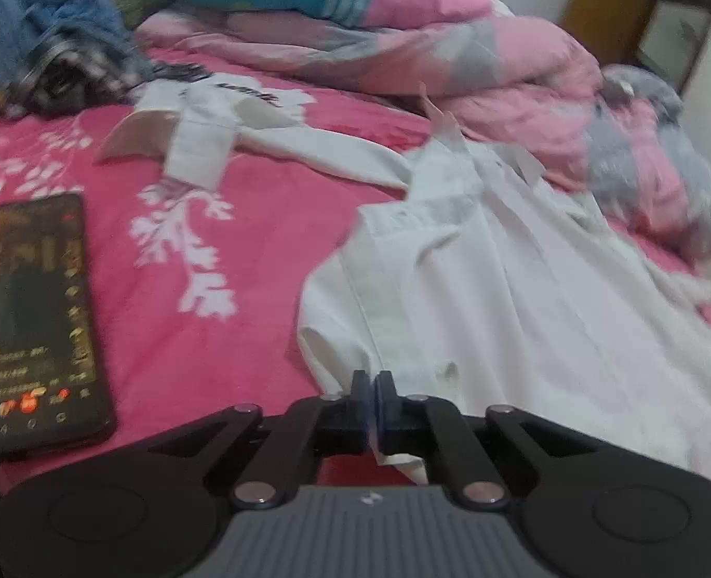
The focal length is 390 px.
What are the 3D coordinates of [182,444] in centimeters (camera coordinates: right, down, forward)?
(-3.9, 3.5, 7.7)

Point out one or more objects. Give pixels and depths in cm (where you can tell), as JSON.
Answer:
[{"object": "black phone", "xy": [29, 318]}, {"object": "white long-sleeved shirt", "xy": [523, 297], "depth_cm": 27.3}, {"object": "pink bed cover", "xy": [159, 271], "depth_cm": 18.2}]

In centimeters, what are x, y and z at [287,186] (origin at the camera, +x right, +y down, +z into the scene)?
(-5.4, -8.1, 29.9)

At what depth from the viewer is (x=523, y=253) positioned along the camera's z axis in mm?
319

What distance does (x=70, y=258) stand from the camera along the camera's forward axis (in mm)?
164

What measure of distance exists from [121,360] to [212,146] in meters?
0.159

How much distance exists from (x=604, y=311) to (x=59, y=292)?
16.51 inches

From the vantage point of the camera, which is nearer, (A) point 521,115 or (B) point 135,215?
(B) point 135,215

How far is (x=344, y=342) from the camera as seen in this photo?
16.6cm

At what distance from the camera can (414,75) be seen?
0.634 meters

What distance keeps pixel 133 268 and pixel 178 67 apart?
0.463 metres

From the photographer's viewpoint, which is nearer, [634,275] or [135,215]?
[135,215]

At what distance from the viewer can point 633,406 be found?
0.228 m

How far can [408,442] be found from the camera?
0.311ft

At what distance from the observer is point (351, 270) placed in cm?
20.4

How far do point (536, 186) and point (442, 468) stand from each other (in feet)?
1.918

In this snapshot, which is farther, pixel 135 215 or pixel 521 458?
pixel 135 215

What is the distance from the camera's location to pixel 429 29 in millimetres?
596
